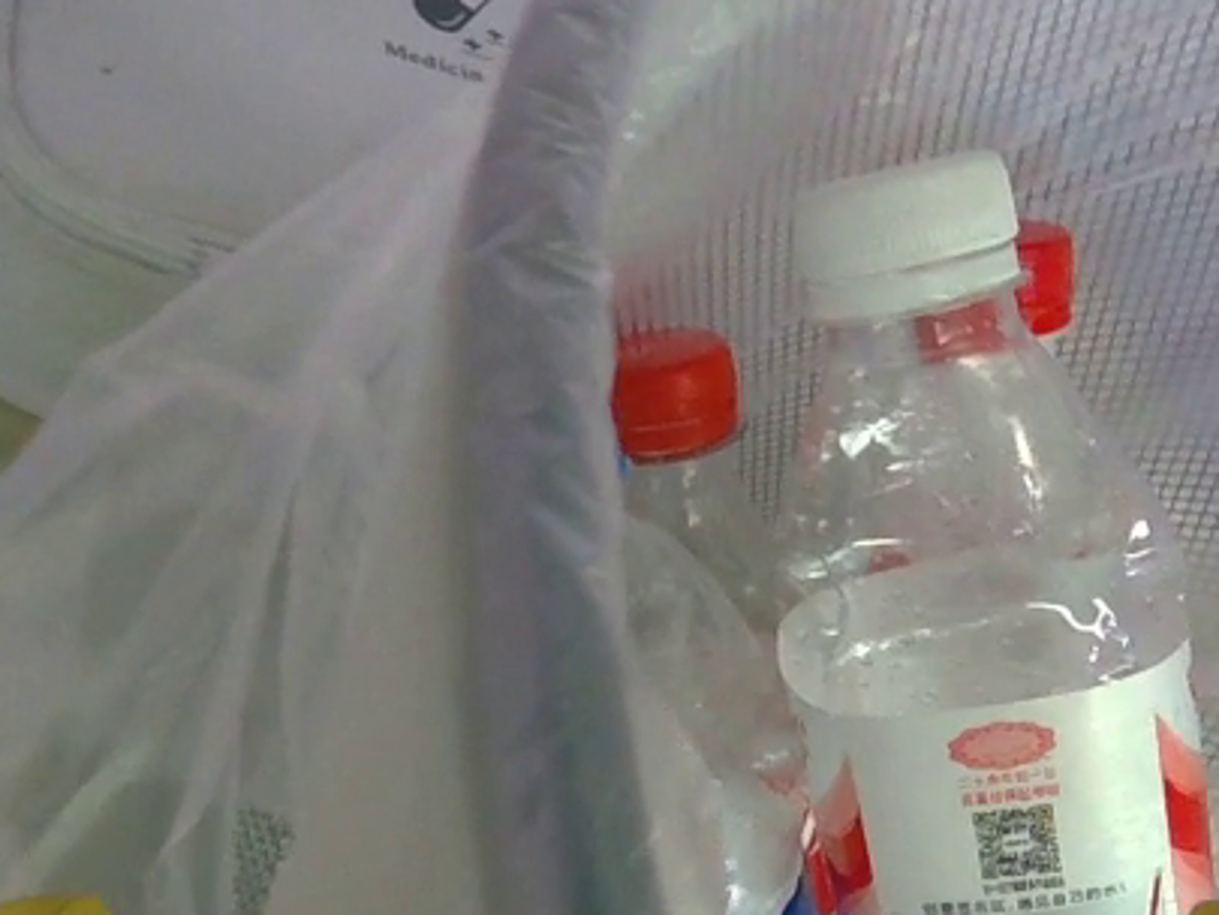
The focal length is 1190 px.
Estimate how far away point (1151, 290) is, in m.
0.229
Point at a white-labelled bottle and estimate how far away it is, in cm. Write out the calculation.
Location: (985, 636)
Opposite edges: (805, 720), (1188, 681)
Apparent size = √((1188 - 805)² + (720 - 681)²) = 385 px
Actual size ≈ 5.7 cm
Depth = focal length × actual size / apparent size = 1190 × 5.7 / 385 = 17.6 cm
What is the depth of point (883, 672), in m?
0.179
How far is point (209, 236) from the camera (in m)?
0.285
